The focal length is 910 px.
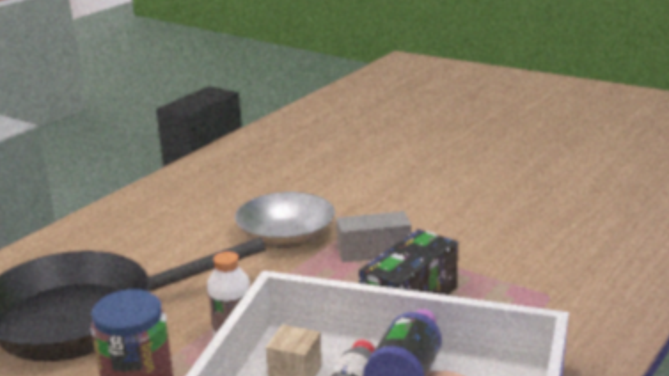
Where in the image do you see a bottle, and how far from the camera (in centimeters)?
[403, 359], 95.5 centimeters

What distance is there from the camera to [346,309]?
1.162 m

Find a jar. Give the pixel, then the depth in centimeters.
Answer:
(133,353), 99.4 centimeters

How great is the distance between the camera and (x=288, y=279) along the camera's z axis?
117.0 centimetres

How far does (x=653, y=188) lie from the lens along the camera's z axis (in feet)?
5.091

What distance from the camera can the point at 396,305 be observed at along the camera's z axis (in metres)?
1.138

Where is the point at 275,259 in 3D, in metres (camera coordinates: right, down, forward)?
(-0.088, 0.108, 1.370)

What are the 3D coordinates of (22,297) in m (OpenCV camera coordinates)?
(-0.448, 0.157, 1.275)

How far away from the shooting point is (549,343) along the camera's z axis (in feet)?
3.600

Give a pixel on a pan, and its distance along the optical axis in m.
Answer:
[70,297], 1.279 m

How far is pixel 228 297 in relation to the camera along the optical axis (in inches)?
44.82

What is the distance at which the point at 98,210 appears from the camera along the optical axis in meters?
1.544

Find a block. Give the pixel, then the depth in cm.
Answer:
(293, 357), 106.3 cm

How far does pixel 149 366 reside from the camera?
101.0 centimetres
